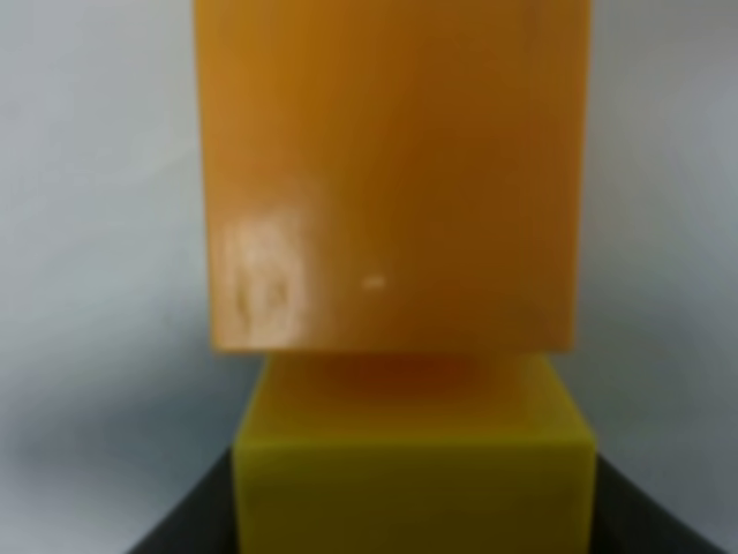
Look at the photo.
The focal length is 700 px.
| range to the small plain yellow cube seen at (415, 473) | 9.6 cm |
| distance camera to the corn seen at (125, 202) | Not found |
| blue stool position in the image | No blue stool in this image |
